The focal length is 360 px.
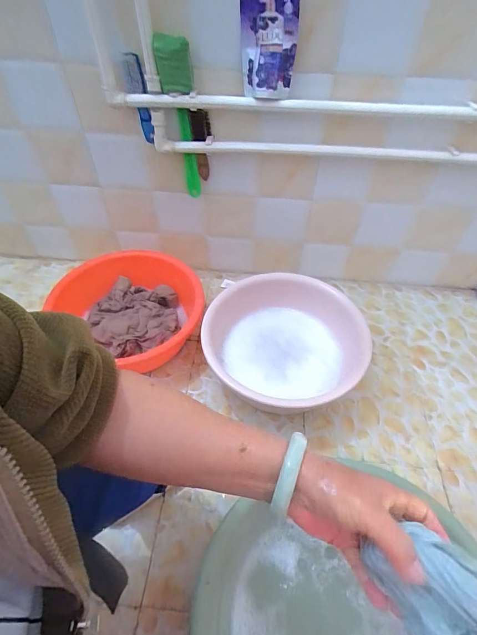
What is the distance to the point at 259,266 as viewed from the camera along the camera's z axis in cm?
118.1

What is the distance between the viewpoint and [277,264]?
1.169 m

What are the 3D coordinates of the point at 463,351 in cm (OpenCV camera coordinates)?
(64.2, 9.6, 101.7)

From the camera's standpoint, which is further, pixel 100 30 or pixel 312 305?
pixel 312 305

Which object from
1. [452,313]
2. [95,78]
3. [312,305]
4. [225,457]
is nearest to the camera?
[225,457]

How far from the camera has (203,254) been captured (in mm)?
1181

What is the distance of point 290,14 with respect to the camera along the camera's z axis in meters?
0.720

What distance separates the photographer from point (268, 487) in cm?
31.4

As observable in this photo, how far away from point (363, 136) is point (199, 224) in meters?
0.510

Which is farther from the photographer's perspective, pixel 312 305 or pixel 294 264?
pixel 294 264

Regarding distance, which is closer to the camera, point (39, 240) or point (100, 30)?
point (100, 30)

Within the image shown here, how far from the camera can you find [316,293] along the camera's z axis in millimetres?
994

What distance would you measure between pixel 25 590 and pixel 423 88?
3.183ft

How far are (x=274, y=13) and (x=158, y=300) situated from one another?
72.9cm

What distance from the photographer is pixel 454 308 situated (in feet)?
3.727

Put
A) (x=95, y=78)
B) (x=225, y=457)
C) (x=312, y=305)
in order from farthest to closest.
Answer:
(x=312, y=305)
(x=95, y=78)
(x=225, y=457)

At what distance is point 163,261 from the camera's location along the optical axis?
105.0 cm

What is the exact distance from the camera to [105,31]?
2.385ft

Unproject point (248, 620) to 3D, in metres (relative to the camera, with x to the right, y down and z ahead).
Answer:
(0.016, 0.506, 0.595)

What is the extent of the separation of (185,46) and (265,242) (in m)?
0.537

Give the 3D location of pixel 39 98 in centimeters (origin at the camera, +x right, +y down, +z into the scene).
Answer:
(-48.0, -52.7, 85.8)

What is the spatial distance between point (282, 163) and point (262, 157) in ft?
0.194

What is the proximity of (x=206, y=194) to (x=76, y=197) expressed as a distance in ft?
1.260
